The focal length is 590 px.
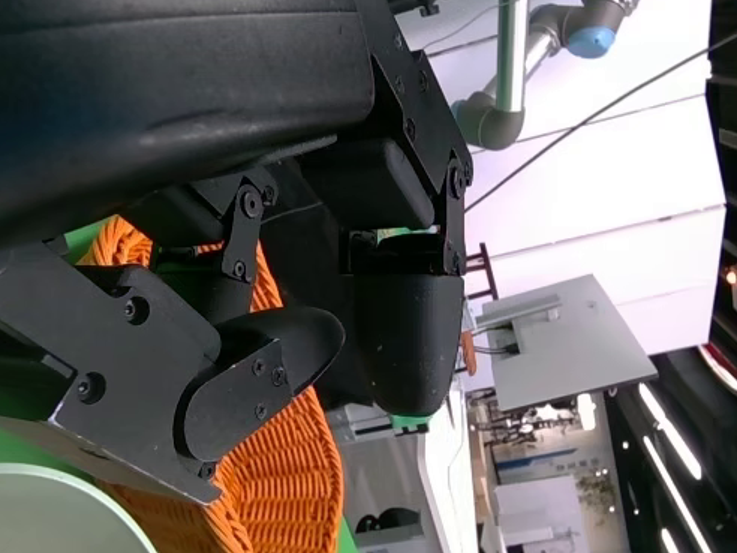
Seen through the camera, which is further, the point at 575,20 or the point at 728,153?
the point at 728,153

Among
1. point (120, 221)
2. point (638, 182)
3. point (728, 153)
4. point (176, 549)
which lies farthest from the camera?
point (728, 153)

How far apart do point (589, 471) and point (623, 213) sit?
4.01m

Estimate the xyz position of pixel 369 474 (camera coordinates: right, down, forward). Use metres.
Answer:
(0.004, 0.959, 2.846)

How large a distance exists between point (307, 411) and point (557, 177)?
70.85 inches

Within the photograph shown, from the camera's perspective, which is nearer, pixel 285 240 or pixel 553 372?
pixel 285 240

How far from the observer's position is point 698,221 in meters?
2.04

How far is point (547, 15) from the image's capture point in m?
1.60

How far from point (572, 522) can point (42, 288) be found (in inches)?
237.65

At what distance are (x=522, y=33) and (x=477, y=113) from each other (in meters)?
0.23

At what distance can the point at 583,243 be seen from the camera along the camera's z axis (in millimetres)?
2114

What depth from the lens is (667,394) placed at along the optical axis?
18.052 ft

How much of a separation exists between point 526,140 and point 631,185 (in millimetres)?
404

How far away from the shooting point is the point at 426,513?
3.722 ft

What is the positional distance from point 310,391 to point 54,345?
0.40 m

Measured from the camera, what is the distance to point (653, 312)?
2363 mm

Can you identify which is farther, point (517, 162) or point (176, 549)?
point (517, 162)

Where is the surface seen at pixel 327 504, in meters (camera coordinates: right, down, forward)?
(-0.033, 0.183, 0.472)

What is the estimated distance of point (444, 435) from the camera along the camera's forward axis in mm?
1389

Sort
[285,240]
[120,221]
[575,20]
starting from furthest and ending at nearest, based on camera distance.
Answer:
[575,20], [285,240], [120,221]

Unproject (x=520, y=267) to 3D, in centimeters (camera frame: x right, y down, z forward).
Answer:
(56.8, -3.3, 217.8)

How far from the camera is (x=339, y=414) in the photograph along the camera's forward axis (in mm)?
1035

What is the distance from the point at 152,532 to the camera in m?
0.34
